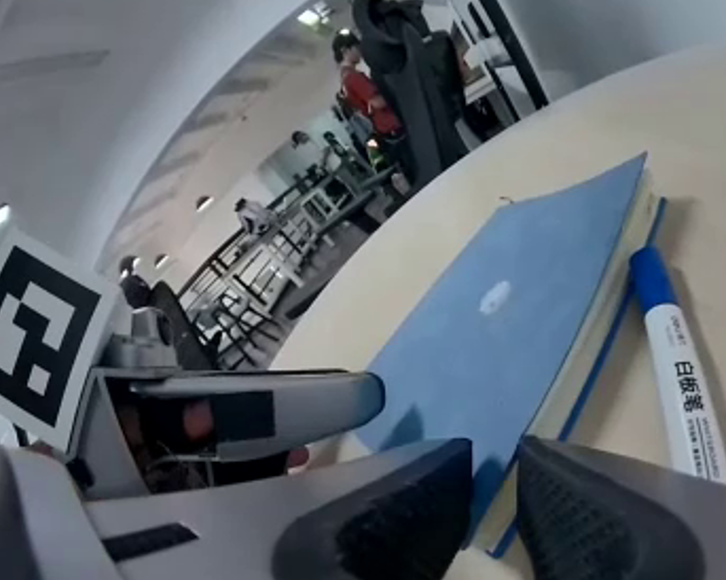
Of the surface at 608,185 and the surface at 261,113, the one in front from the camera's view is the surface at 608,185.
For the surface at 231,341 versus the surface at 540,409, the deeper object is the surface at 231,341.
The surface at 284,329 appears at a camera distance of 3.7 metres.
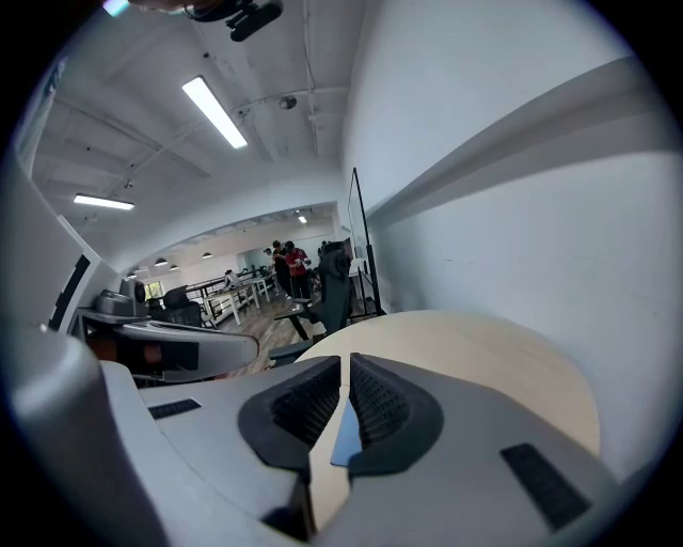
Of the surface at 326,156 and the surface at 296,141, the one in front from the camera's view is the surface at 296,141.
For the surface at 222,326 versus the surface at 261,155, the deeper object is the surface at 222,326.
The surface at 332,161 appears at a camera distance of 3.1 metres.
